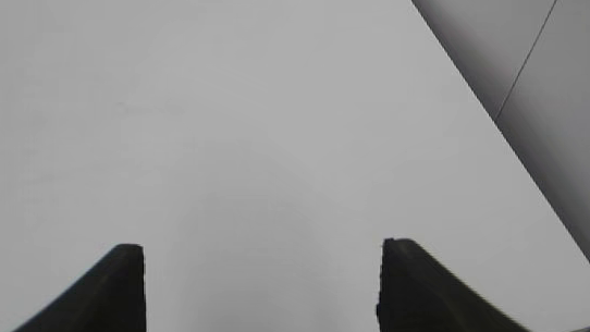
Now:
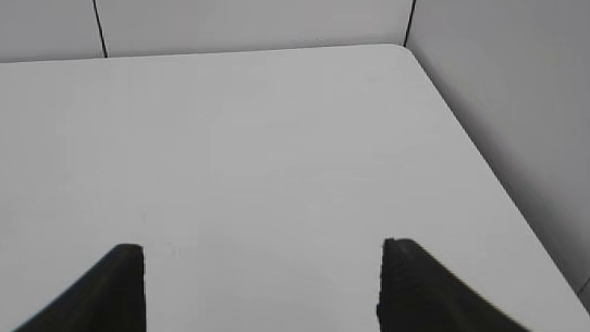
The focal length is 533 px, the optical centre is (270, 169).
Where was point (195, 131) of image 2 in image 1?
[143, 3]
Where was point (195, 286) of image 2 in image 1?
[154, 142]
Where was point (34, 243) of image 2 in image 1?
out of view
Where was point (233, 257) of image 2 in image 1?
[188, 115]
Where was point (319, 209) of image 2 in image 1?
[266, 69]
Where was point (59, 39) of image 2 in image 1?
out of view
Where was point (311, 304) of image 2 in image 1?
[261, 150]
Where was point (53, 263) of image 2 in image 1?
[19, 130]
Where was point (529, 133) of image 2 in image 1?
out of view
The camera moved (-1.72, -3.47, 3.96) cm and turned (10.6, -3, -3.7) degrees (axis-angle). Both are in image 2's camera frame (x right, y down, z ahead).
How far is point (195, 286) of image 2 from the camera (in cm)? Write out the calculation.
In image 1: (154, 142)
Lens distortion: small
With the camera's turn undone = (154, 142) rotated by (-10.6, 3, 3.7) degrees = (181, 234)
Parallax in y = 234 - 286 = -52 px
Pixels from centre = 234 - 169 = 65 px
Depth = (focal length * move down - pixels from centre * move ahead) / parallax = (533 * (-3.47) - 65 * 3.96) / (-52) = (-1849.51 - 257.4) / (-52) = -2106.91 / (-52) = 40.5 cm
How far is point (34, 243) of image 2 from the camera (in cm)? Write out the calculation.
In image 1: out of view, so can't triangulate
Estimated depth: about 43.8 cm
